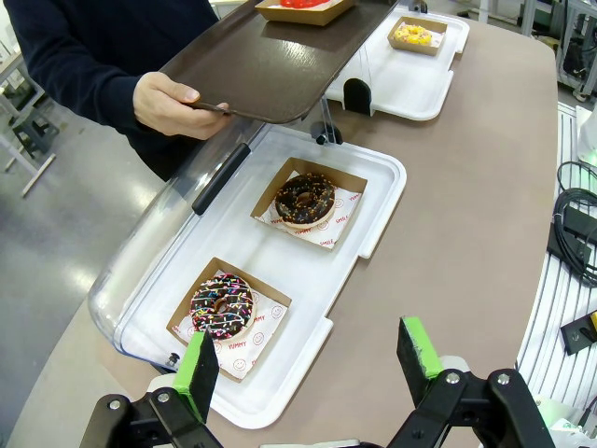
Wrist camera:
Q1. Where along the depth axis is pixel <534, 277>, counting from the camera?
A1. 16.1 inches

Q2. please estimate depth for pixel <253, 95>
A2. 15.6 inches

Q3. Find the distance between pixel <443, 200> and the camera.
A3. 19.8 inches

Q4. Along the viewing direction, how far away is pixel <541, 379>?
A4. 17.7 inches

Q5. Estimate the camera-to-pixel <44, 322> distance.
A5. 63.7 inches

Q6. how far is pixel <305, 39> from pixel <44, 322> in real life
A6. 85.0 inches

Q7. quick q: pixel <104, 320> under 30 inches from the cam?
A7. Yes

